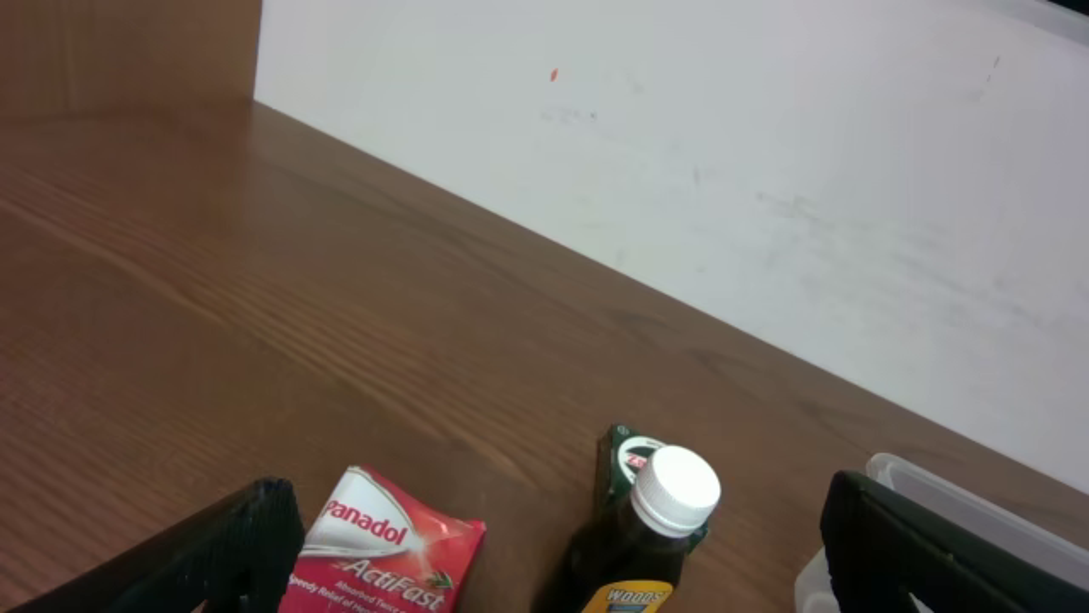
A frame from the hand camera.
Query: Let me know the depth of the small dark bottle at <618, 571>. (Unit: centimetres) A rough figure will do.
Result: Somewhere near 22 centimetres.
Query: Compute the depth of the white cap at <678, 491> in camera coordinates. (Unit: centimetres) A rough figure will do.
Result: Roughly 20 centimetres from the viewpoint.
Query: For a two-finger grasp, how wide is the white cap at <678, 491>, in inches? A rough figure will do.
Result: Looks like 1 inch.
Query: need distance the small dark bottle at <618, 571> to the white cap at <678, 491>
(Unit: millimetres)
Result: It's about 44 millimetres.
